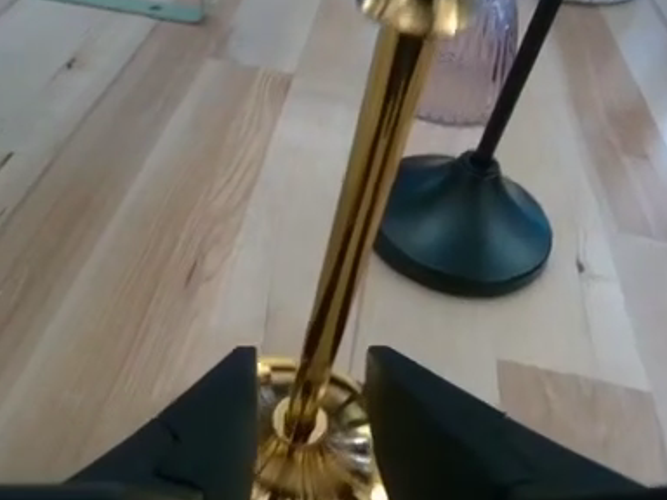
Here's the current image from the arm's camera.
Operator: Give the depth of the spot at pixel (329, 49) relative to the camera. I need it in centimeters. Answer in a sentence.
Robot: The range from the camera to the spot at pixel (329, 49) is 30.7 centimeters.
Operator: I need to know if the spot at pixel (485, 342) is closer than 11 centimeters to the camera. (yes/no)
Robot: no
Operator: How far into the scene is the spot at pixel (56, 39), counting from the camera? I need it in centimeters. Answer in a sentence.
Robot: From the lens, the spot at pixel (56, 39) is about 27.1 centimeters away.
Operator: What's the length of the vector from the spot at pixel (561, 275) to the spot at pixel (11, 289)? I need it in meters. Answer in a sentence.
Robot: The estimated distance from the spot at pixel (11, 289) to the spot at pixel (561, 275) is 0.185 meters.
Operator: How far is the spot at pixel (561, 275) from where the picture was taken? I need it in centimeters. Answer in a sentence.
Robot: The spot at pixel (561, 275) has a depth from the camera of 21.0 centimeters.
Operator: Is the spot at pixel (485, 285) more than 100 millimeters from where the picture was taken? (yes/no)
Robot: yes
